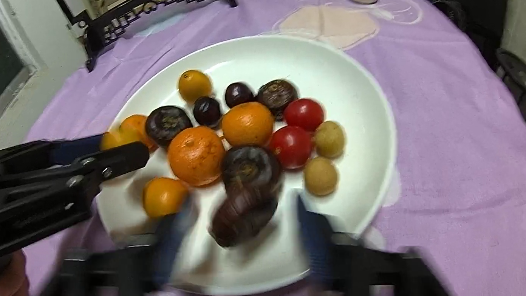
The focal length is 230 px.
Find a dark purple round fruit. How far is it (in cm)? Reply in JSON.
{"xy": [239, 93], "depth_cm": 20.2}
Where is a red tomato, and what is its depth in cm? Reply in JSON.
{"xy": [291, 146], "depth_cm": 15.5}
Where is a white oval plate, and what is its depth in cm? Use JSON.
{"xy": [270, 262], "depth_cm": 12.4}
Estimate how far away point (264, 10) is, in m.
0.394
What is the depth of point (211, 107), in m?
0.203
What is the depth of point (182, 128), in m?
0.197
